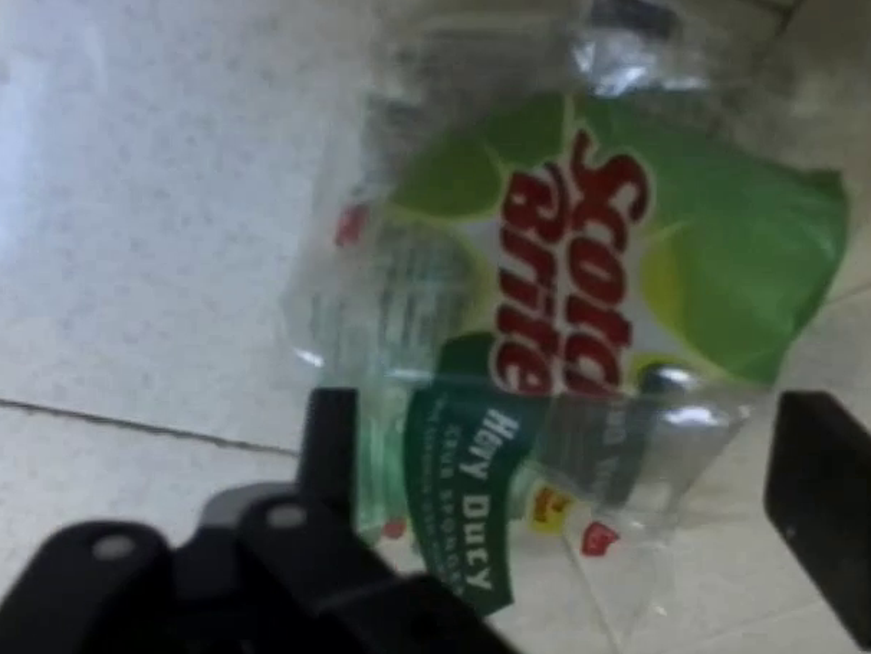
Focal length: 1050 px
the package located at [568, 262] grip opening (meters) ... 0.072
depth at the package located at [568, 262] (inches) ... 5.7
